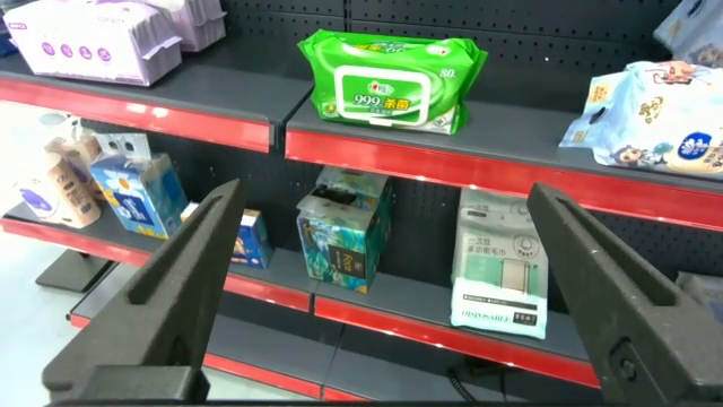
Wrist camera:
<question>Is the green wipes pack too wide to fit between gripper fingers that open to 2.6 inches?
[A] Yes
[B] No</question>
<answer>A</answer>
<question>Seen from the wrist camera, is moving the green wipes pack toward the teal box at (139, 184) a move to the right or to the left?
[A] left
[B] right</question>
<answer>A</answer>
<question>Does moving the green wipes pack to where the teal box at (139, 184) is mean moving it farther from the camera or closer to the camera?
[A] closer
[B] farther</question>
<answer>B</answer>
